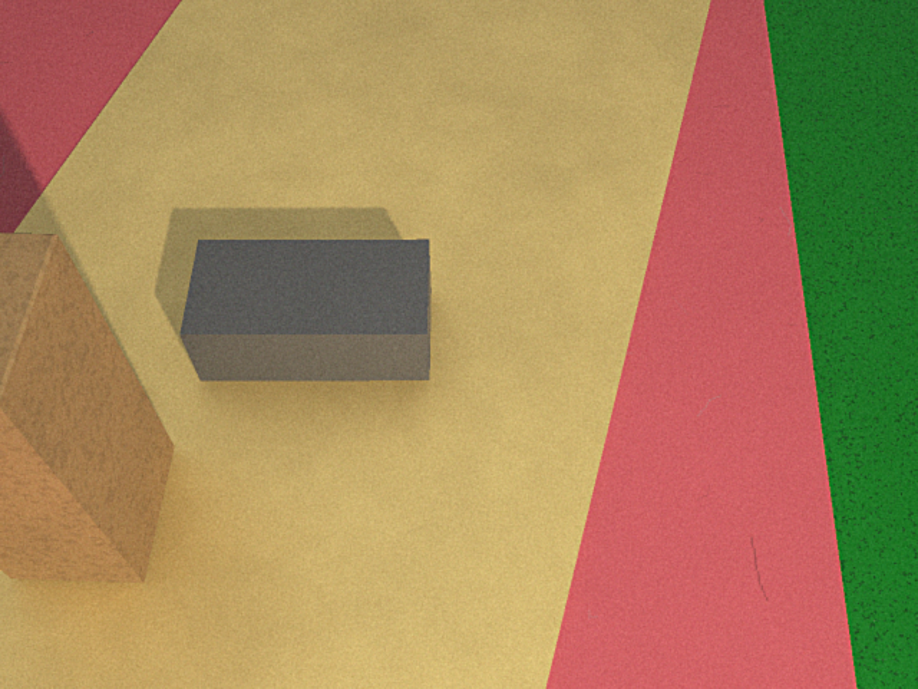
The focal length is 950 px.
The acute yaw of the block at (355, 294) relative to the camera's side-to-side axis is 0 deg.
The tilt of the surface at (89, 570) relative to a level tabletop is 90 deg.
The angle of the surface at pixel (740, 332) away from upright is 90 deg.
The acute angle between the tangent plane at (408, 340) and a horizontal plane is 88 deg.
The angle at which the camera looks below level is 57 deg.
